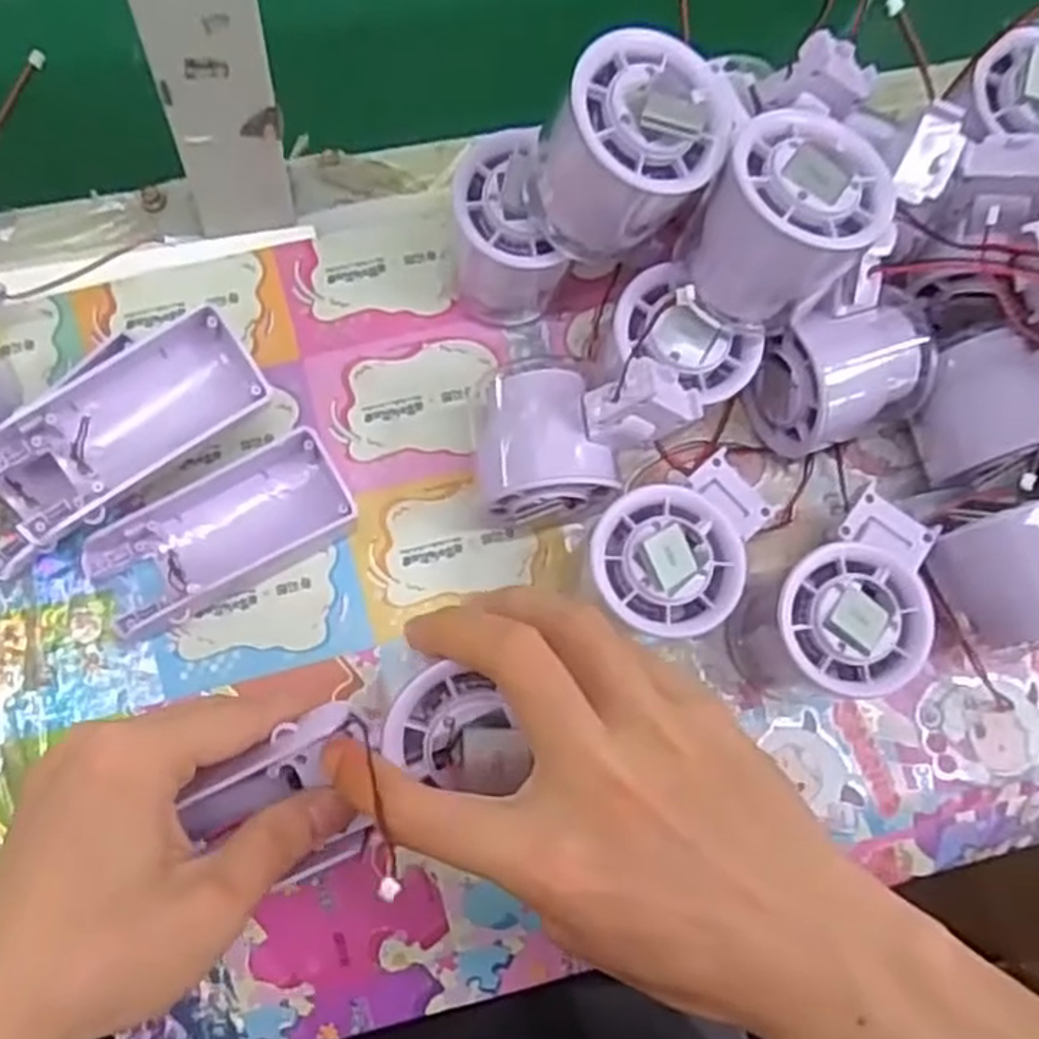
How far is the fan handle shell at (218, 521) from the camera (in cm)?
37.8
